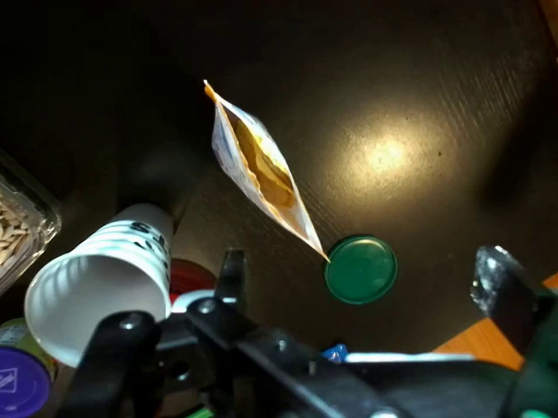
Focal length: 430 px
The camera is separated from pixel (219, 338) by 102 mm.
From where the picture was taken, pixel (395, 363) is about 95 mm away.
Seen from the camera, pixel (378, 35) lies at a depth of 428 mm.
